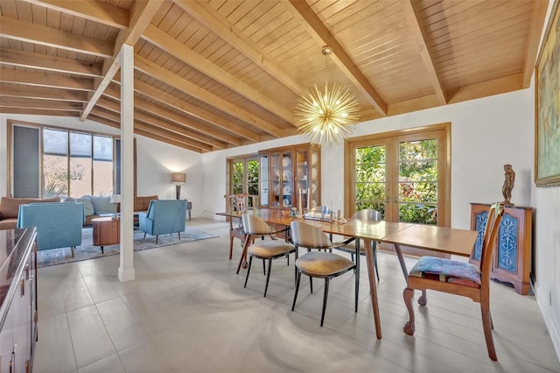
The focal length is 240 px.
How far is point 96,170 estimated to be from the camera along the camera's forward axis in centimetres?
663

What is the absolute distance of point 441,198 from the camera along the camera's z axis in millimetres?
3650

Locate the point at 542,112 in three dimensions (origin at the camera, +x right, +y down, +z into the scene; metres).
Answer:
(2.25, -0.63, 2.09)

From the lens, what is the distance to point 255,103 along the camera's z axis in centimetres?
468

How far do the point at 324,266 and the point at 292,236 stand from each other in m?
0.38

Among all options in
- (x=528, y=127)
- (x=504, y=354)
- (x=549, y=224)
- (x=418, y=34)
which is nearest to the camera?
(x=504, y=354)

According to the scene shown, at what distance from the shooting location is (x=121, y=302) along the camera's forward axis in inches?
91.7

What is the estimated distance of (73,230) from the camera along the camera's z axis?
371 cm

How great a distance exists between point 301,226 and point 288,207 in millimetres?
3386

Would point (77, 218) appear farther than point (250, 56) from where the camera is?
Yes

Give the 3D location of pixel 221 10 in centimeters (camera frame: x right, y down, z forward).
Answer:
(-62, -186, 259)

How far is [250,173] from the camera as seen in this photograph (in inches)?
275

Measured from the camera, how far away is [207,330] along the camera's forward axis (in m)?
1.88

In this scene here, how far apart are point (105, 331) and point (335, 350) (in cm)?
173

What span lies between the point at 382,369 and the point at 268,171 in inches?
186

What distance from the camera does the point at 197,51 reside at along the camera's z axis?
3340 millimetres

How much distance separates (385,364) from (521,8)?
3.13m

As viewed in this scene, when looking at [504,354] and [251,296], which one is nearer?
[504,354]

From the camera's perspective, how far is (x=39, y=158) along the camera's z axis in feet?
19.1

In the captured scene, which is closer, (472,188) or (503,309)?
(503,309)

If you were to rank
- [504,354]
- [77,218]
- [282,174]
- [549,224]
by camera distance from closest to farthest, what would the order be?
[504,354]
[549,224]
[77,218]
[282,174]

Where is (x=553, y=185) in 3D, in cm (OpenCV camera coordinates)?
(193, -1, 172)

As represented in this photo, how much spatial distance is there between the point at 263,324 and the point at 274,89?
11.4 feet
